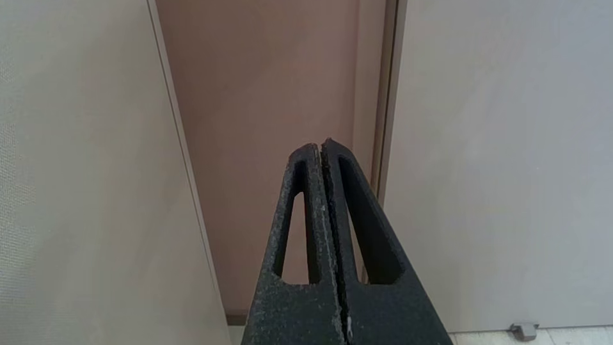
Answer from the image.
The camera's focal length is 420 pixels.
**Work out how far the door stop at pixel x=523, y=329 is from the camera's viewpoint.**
The door stop at pixel x=523, y=329 lies at roughly 0.860 m from the camera.

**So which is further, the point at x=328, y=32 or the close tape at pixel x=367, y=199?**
I don't see the close tape anywhere in the frame.

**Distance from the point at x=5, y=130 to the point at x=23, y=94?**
The distance of the point at x=23, y=94 from the point at x=5, y=130 is about 0.030 m.

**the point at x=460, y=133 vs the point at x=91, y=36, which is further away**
Between the point at x=460, y=133 and the point at x=91, y=36, the more distant from the lens is the point at x=460, y=133.

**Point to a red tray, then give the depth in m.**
There isn't a red tray in this view.

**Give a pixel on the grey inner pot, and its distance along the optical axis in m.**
I can't tell, because I don't see any grey inner pot.

